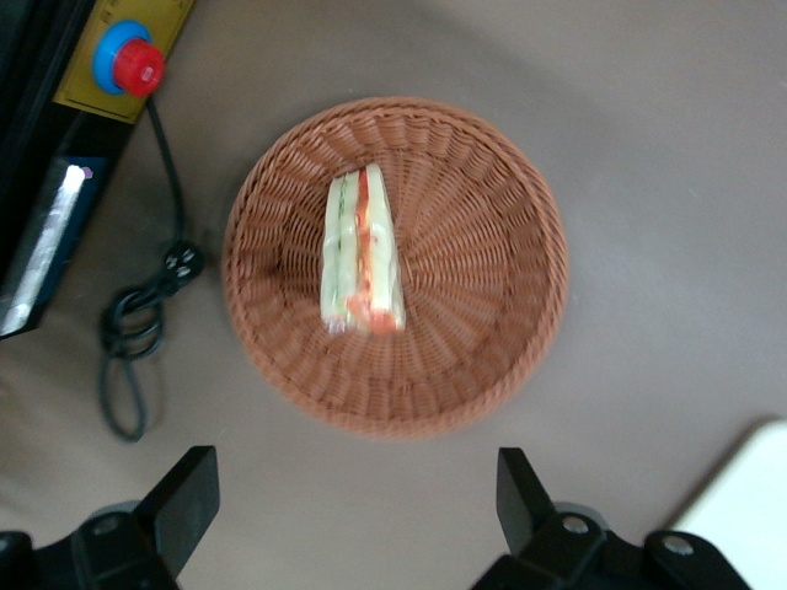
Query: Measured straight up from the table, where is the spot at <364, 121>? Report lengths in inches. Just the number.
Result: 1.6
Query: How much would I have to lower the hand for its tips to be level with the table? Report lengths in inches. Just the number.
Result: 12.0
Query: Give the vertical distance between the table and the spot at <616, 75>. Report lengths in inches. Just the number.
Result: 0.0
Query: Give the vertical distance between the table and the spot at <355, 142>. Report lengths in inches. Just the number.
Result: 0.9
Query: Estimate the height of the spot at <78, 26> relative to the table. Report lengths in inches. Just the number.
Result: 4.7
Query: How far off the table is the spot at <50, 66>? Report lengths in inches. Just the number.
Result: 5.0
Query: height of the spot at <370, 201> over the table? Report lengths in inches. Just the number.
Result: 2.6
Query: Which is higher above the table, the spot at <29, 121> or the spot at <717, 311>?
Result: spot at <29, 121>
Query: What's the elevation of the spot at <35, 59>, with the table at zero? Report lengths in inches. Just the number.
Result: 5.3
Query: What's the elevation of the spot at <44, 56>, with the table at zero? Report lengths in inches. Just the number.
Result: 5.1
